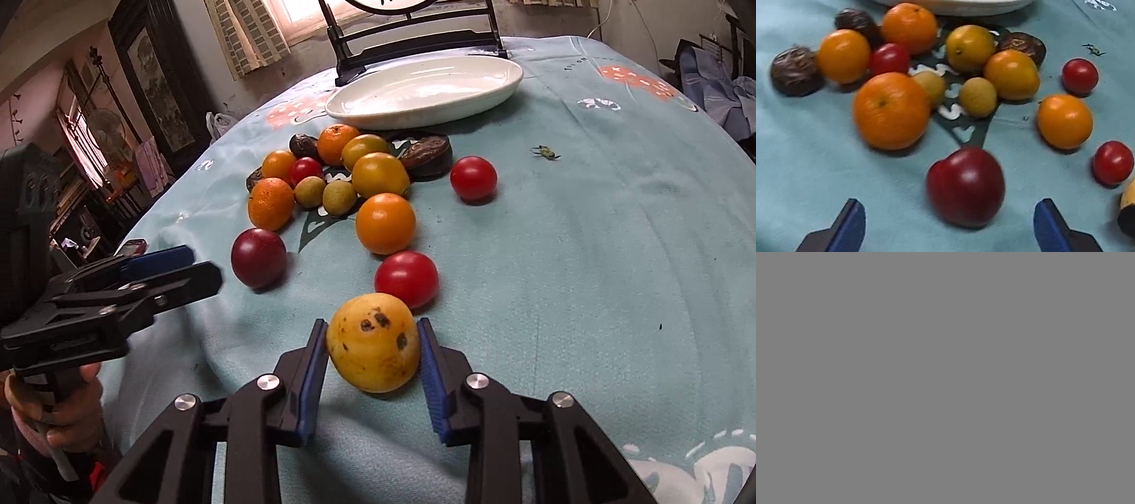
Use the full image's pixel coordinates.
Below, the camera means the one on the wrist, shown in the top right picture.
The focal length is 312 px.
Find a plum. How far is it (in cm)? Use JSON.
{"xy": [965, 187], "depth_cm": 13.8}
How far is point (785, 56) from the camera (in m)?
0.201
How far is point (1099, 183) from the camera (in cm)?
18.5
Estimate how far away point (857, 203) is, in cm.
11.2
